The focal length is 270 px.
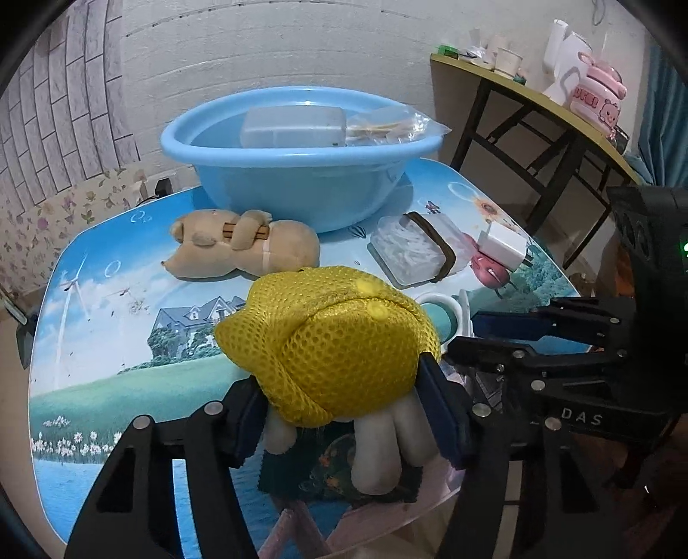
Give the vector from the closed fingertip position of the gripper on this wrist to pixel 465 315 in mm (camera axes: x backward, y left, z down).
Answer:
(-40, -84, -15)

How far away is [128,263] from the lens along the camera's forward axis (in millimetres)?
187

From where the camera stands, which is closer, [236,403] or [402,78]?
[236,403]

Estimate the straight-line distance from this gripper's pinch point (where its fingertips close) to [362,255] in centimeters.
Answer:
10.8

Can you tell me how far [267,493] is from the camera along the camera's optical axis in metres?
0.10

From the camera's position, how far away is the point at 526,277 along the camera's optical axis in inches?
9.05

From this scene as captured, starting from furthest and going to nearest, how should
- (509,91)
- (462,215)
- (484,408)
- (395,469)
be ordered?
(509,91) > (462,215) > (395,469) > (484,408)

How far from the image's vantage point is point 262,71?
0.49m

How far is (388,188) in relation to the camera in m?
0.21

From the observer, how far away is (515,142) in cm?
85.3

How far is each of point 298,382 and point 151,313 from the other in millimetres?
148

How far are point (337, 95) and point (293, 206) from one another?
0.22 meters

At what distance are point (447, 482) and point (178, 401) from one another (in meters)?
0.17

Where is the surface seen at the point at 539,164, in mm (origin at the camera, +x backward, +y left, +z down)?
(-532, -548, -347)

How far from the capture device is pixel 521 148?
895 mm

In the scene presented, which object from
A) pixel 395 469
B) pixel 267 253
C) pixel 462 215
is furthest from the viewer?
pixel 462 215

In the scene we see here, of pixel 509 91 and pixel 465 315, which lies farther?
pixel 509 91

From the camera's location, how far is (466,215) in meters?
0.28

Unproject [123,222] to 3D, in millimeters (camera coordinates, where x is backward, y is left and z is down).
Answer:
(-221, 261, -76)

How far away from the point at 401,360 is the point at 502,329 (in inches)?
4.16

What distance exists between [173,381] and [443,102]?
1.01m

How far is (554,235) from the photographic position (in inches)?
49.50

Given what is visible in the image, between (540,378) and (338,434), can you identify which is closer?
(540,378)

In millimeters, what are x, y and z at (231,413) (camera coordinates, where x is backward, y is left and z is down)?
(-73, 37, 41)

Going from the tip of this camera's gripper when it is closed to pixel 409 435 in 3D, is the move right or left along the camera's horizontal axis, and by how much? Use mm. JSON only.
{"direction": "right", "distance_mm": 28}

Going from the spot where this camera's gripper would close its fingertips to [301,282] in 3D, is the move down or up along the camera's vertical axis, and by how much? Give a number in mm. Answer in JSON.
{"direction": "up", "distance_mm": 37}

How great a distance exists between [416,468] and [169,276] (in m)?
0.22
